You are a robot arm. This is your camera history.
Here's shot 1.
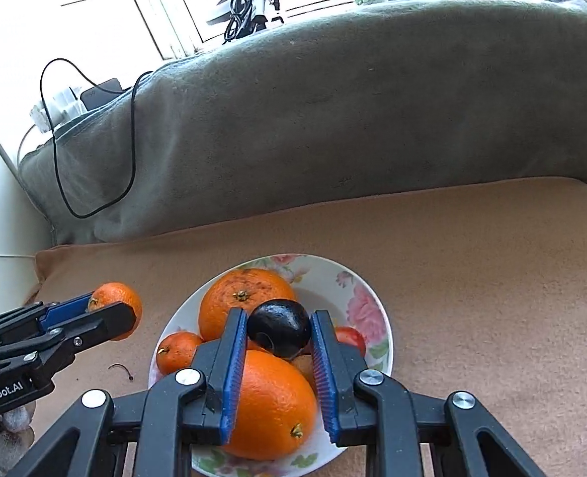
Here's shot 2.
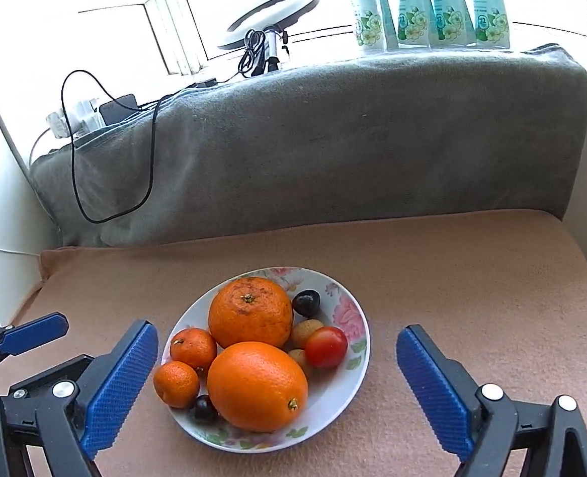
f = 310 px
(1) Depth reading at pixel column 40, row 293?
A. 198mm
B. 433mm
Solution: B
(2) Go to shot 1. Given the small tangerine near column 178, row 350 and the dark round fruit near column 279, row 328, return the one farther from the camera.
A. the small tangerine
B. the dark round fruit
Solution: A
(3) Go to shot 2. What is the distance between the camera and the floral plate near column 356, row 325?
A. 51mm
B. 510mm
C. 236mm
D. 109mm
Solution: C
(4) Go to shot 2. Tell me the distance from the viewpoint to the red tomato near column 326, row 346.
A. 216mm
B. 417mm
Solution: A
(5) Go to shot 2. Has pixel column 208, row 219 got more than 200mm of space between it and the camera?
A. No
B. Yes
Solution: B
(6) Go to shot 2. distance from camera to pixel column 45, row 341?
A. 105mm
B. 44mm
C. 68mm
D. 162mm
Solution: D
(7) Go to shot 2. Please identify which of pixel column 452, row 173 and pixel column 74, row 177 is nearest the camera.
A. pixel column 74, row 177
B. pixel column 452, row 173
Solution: B
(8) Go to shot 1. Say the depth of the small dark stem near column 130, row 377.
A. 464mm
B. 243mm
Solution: B
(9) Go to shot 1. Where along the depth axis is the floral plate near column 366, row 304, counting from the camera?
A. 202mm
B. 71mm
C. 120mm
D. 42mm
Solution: A
